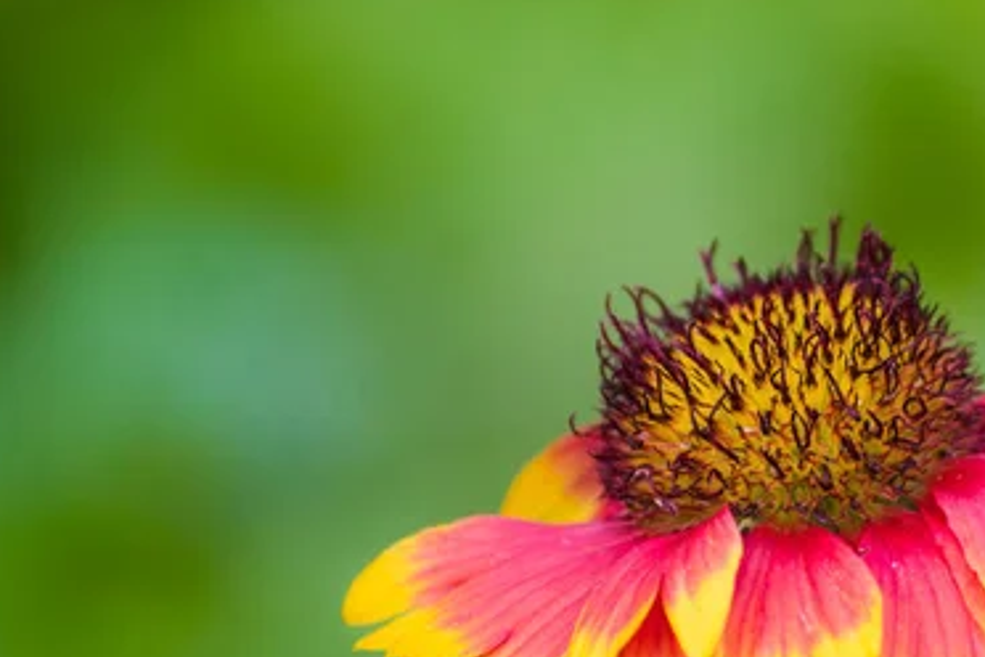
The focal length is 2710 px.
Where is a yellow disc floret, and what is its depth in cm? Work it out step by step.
Pixel: (785, 396)
Edge pixels: (602, 427), (973, 364)
Size in the image = √((973 - 602)² + (427 - 364)²) = 376 px
Actual size ≈ 2.5 cm
Distance = focal length · actual size / size in the image = 2710 · 2.5 / 376 = 18.0 cm
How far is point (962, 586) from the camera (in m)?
0.17
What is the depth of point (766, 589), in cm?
17.1
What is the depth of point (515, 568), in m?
0.18
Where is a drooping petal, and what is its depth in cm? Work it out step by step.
Pixel: (485, 602)
Edge pixels: (364, 647), (628, 541)
Size in the image = √((628 - 364)² + (647 - 541)²) = 284 px
Actual size ≈ 1.9 cm
Distance = focal length · actual size / size in the image = 2710 · 1.9 / 284 = 18.1 cm
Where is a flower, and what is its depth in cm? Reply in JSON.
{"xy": [814, 541], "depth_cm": 17.4}
